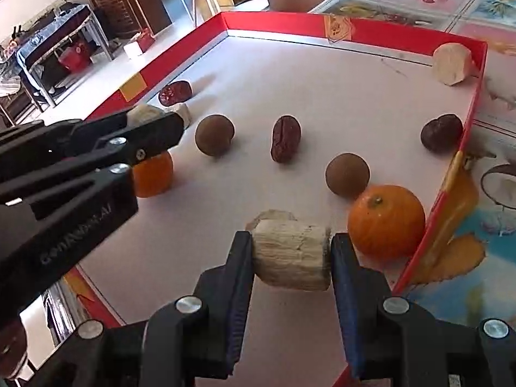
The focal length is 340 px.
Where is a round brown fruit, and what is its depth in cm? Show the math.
Position in the image: (349, 173)
Edge pixels: (331, 191), (363, 159)
Apparent span = sqrt((363 - 331)^2 + (191 - 159)^2) = 45 px
Actual span: about 2.1 cm
Depth = focal length * actual span / apparent span = 340 * 2.1 / 45 = 15.9 cm
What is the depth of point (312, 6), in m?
1.503
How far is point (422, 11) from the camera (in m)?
0.307
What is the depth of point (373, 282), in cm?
9.1
